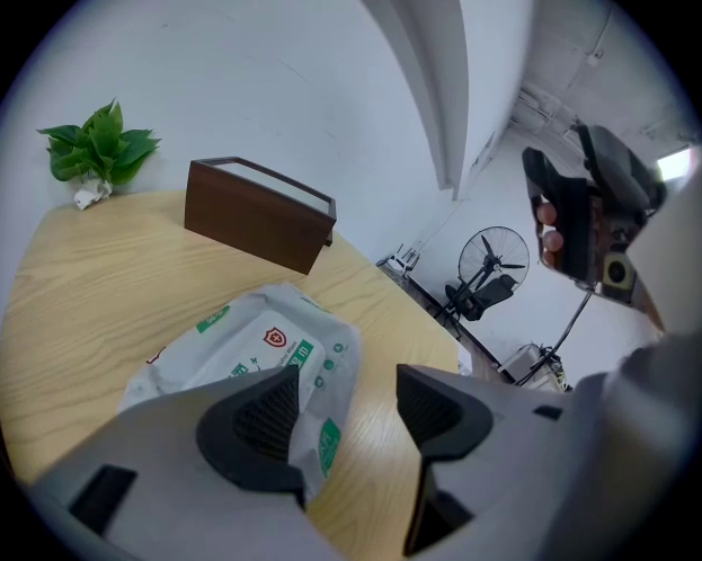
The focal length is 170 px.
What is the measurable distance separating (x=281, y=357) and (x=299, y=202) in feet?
0.57

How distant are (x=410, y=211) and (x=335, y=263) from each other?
1.41 m

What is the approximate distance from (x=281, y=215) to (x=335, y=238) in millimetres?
242

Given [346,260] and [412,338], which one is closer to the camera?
[412,338]

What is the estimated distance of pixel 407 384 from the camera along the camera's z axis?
0.08 meters

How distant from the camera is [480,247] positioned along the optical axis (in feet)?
5.08

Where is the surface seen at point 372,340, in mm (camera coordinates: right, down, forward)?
(30, 85, 232)

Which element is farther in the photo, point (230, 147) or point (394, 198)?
point (394, 198)

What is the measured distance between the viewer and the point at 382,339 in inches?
9.58

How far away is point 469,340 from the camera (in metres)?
2.52

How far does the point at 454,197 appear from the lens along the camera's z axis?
2063 mm

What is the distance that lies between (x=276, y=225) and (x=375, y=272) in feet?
0.86

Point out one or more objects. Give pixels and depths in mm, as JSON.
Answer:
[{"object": "pack", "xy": [252, 347], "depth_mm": 102}]

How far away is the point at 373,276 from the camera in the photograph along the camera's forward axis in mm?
385

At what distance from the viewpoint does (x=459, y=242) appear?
233.6cm

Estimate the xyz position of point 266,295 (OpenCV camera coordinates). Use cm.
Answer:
(-7.6, 1.4, 14.4)

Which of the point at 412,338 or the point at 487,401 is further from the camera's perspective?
the point at 412,338

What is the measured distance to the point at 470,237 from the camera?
2.25 meters
